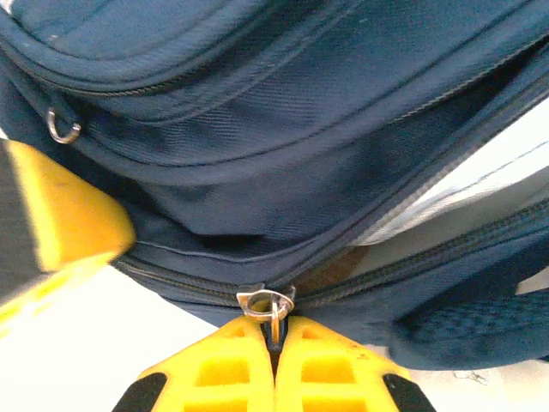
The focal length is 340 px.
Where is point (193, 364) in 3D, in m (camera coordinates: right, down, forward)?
(-0.016, 0.031, 0.067)

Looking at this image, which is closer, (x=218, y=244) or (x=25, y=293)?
(x=25, y=293)

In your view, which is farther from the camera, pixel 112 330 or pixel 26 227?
pixel 112 330

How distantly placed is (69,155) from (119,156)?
0.02m

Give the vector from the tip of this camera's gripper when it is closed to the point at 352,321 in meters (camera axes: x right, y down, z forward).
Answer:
(0.024, 0.000, 0.014)

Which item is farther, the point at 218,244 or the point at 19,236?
the point at 218,244

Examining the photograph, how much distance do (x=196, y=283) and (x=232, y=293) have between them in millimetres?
11

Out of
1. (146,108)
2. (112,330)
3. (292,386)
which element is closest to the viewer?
(292,386)

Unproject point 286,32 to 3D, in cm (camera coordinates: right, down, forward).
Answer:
(0.2, -3.5, 6.6)

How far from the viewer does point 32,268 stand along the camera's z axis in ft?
0.23

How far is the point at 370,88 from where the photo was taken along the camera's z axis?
2.72 inches

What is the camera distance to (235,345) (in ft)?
0.24

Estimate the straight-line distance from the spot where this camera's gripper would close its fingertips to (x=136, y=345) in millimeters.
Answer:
99

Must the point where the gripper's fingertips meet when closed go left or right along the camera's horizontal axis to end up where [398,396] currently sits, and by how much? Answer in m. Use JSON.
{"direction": "right", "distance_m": 0.020}

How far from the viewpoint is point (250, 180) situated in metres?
0.08

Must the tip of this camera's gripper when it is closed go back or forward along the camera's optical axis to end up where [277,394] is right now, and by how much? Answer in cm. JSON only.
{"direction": "back", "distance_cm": 3.5}

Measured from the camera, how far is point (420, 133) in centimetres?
7.6

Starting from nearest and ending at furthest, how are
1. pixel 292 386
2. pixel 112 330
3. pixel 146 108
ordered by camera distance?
pixel 292 386
pixel 146 108
pixel 112 330

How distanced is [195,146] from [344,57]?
0.131 feet

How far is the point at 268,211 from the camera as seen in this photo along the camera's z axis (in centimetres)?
8.8

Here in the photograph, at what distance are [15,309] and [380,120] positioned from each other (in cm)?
8.9

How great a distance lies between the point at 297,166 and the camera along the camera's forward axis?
8.0 cm

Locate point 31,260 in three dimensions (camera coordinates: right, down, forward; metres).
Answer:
(-0.052, 0.011, 0.071)

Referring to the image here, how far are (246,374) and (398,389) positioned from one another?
30 millimetres

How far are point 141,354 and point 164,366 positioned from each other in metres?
0.11

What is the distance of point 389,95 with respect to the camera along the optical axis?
69 mm

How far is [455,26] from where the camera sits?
64 millimetres
